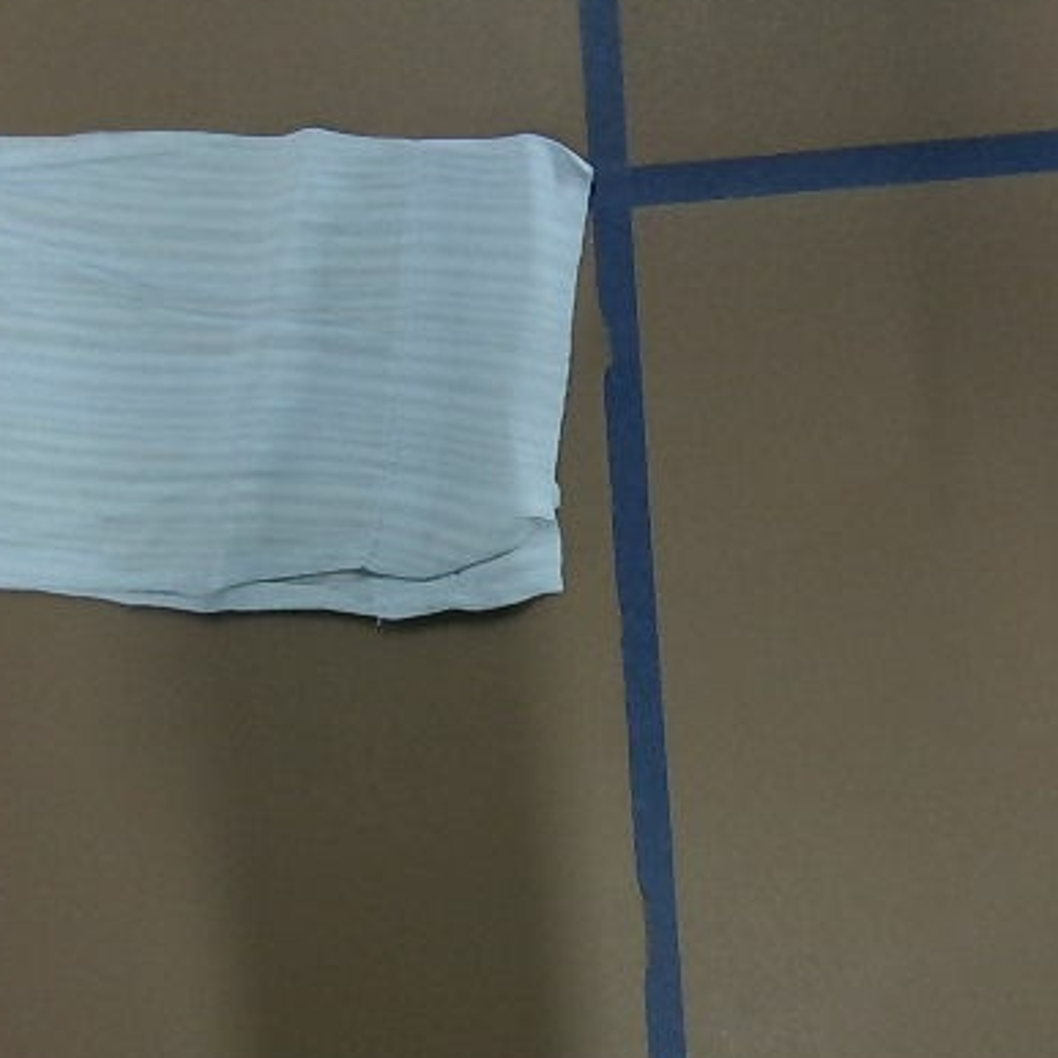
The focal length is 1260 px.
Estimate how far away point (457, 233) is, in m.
0.322
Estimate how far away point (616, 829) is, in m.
0.337
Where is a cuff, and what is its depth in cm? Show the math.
Position in the image: (452, 370)
Opposite edges: (175, 608), (193, 133)
Apparent size = √((193 - 175)² + (608 - 133)²) = 475 px
Real size ≈ 12.4 cm
Distance from the camera = focal length × real size / apparent size = 1260 × 12.4 / 475 = 32.9 cm
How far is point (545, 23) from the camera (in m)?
0.322
